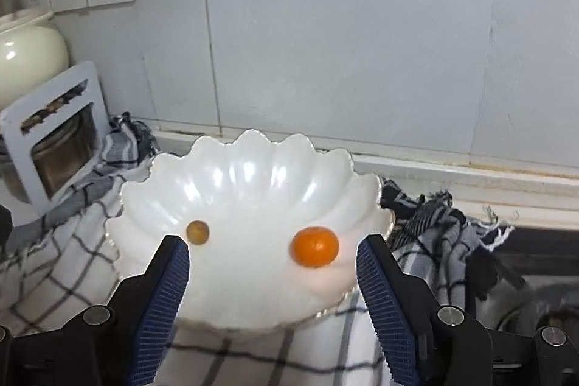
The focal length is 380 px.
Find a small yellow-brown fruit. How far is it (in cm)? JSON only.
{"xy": [197, 232], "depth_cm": 39.1}
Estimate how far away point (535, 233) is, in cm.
37.0
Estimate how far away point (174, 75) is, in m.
0.503
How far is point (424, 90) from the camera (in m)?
0.413
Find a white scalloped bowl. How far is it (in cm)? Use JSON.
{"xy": [255, 173], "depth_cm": 47.2}
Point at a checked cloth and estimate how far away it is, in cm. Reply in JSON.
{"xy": [267, 362], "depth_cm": 28.4}
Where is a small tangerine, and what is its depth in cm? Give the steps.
Position in the image: (314, 248)
Endpoints: (289, 247), (339, 247)
Apparent span = 339 - 289 = 50 px
Physical span ~ 4.9 cm
Depth = focal length * physical span / apparent span = 380 * 4.9 / 50 = 37.2 cm
